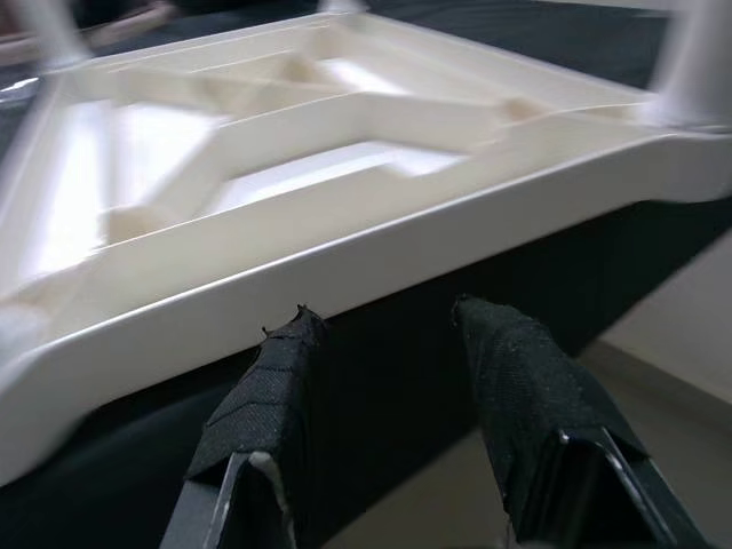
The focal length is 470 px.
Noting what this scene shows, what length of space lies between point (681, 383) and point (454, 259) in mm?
857

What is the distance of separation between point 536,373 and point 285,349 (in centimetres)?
4.3

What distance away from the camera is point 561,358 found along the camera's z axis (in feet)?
0.243

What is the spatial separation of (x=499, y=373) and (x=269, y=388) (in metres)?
0.039

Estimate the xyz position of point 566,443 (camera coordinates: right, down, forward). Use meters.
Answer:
(0.025, 0.022, 0.061)

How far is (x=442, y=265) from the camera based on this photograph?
0.548 feet

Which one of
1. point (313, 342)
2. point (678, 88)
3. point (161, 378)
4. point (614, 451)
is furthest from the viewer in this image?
point (678, 88)

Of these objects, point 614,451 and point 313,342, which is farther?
point 313,342

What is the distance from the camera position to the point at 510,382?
7.7cm

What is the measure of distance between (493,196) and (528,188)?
0.017 meters

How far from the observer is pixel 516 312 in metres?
0.090

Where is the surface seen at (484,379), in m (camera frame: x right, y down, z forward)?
(0.021, 0.020, 0.089)

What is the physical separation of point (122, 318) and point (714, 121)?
24.4 centimetres

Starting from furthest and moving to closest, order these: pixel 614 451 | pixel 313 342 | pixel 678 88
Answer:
pixel 678 88, pixel 313 342, pixel 614 451

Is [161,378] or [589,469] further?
[161,378]

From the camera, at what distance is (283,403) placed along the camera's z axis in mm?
70

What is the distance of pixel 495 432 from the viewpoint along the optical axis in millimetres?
82

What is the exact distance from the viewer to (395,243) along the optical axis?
6.25 inches

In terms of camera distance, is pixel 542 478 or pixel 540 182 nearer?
pixel 542 478

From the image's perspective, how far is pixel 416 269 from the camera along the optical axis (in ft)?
0.535

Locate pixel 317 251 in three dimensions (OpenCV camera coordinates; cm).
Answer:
(-1.7, -0.6, 14.9)

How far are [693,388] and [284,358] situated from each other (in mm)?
953

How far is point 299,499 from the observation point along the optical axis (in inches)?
2.79
